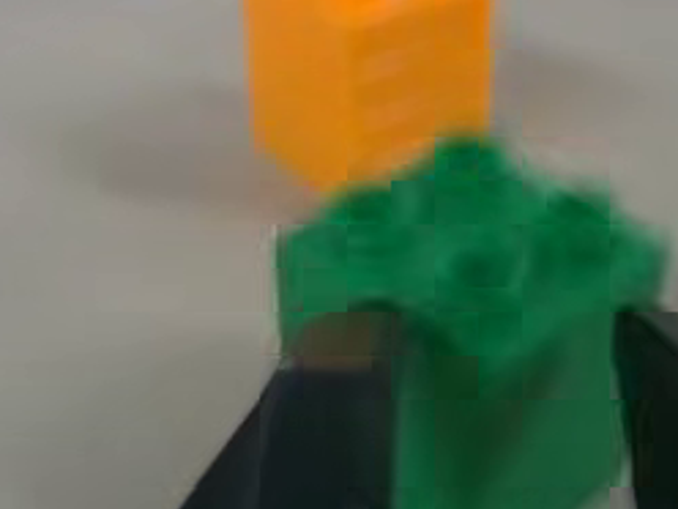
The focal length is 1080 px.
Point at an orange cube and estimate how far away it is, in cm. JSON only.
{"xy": [367, 53], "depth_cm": 17.4}
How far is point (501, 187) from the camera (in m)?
0.127
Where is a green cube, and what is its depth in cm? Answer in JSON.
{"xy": [477, 351], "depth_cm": 10.5}
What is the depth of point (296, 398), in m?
0.075
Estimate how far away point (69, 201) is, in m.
0.195
